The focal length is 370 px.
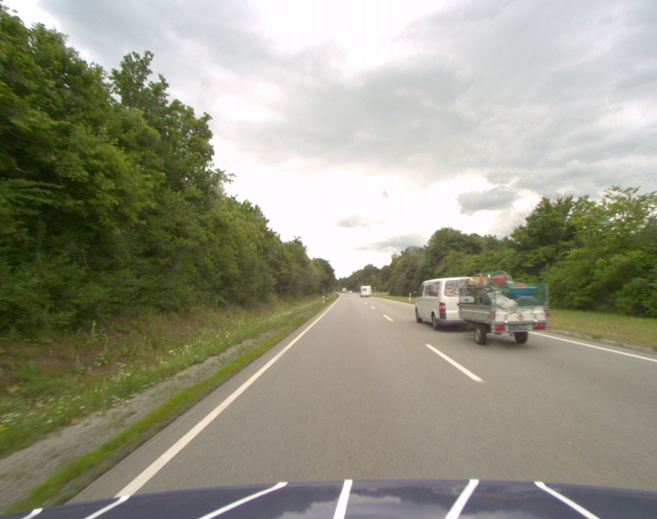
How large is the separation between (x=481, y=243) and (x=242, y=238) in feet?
190

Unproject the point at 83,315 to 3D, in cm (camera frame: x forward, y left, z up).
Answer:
(969, 617, -146)

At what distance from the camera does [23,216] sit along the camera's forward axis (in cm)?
839

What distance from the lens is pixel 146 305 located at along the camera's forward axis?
14.0 metres

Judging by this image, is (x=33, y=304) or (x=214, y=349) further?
(x=214, y=349)

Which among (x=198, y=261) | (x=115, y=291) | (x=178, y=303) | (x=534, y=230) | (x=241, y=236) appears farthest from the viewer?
(x=534, y=230)

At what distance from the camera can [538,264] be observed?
39479mm

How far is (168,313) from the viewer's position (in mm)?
15200

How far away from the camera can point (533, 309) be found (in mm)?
6348

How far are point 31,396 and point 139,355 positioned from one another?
365cm

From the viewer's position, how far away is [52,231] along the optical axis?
9.85 metres

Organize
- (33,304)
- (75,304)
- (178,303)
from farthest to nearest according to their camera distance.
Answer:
1. (178,303)
2. (75,304)
3. (33,304)

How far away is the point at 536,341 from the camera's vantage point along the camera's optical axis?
6316 mm

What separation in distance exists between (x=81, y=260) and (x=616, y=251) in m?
32.8

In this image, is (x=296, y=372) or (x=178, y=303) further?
(x=178, y=303)

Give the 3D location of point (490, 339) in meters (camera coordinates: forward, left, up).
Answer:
(10.98, -5.01, -2.48)

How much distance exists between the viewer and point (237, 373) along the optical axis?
7.63 meters

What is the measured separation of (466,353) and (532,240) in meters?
34.3

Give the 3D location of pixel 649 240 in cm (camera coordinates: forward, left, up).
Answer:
(2249, -2028, 114)

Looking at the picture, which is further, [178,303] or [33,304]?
[178,303]

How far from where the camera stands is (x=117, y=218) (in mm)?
10631

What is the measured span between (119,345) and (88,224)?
3347mm

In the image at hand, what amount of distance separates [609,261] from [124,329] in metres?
29.1
